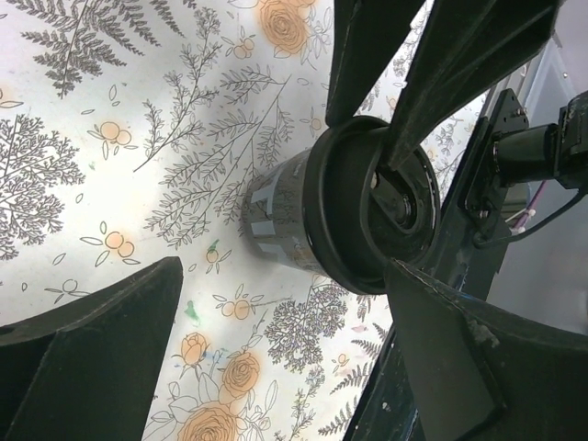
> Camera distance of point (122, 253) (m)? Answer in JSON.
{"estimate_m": 0.201}
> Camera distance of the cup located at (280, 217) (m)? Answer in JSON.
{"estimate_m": 0.183}
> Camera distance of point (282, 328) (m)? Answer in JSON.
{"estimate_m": 0.258}
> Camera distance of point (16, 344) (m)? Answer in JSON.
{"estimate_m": 0.061}
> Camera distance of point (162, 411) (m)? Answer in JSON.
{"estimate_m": 0.209}
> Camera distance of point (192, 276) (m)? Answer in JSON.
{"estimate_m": 0.223}
